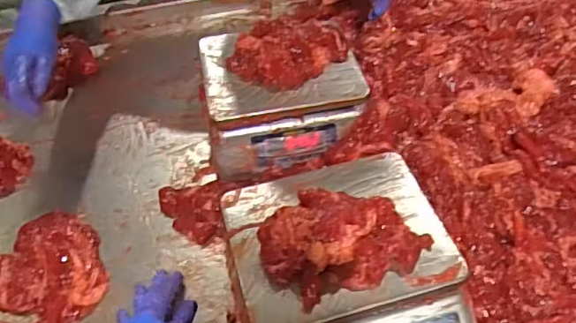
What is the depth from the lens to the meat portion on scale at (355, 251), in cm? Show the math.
Edges: (262, 268), (400, 214)
True size parallel to the image plane ~ 15.1 cm
Size in the image = sqrt((400 - 262)**2 + (268 - 214)**2) = 148 px
Focal length ~ 530 px
Depth = focal length * true size / size in the image = 530 * 15.1 / 148 = 54.1 cm
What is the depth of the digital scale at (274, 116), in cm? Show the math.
Edges: (203, 95), (369, 95)
True size parallel to the image plane ~ 24.6 cm
Size in the image = 369 - 203 = 166 px
Depth = focal length * true size / size in the image = 530 * 24.6 / 166 = 78.5 cm
